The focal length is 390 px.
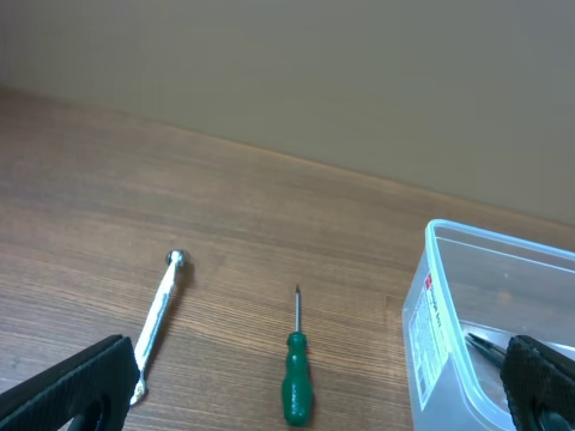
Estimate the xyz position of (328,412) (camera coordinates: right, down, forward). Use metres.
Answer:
(0.029, 0.136, 0.265)

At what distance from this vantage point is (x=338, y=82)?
56.2 centimetres

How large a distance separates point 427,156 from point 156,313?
18.14 inches

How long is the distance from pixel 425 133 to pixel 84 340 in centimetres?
50.6

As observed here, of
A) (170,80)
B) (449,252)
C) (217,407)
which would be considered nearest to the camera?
(217,407)

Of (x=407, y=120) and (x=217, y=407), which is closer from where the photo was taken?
(x=217, y=407)

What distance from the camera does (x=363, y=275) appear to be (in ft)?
1.309

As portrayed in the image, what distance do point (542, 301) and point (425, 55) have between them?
35.6cm

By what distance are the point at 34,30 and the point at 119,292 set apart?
0.490 meters

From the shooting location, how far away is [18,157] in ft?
1.541

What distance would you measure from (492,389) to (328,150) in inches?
16.28

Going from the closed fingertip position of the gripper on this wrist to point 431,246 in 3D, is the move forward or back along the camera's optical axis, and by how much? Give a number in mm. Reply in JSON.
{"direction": "forward", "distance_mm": 189}

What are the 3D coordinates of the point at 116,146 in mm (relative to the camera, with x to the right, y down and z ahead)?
(-224, -91, 535)

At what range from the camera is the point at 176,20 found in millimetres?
560

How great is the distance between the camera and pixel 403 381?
0.970 ft

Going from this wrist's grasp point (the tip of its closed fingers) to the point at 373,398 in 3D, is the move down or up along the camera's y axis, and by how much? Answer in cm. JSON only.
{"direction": "down", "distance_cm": 10.0}

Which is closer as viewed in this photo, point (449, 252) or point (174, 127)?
point (449, 252)

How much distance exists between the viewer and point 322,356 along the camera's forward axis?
305mm

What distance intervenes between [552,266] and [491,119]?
306 millimetres

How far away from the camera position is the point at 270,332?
1.038 ft

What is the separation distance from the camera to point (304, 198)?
516 mm

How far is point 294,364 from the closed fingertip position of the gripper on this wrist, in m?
0.199

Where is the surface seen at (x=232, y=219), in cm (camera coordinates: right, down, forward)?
(-5.9, 0.5, 44.1)

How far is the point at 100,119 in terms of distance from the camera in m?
0.599

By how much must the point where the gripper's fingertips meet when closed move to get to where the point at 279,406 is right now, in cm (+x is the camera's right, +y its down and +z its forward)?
(-1.3, 9.5, 16.9)

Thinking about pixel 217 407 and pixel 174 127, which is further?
pixel 174 127

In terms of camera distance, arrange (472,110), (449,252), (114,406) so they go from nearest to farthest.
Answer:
(114,406) < (449,252) < (472,110)
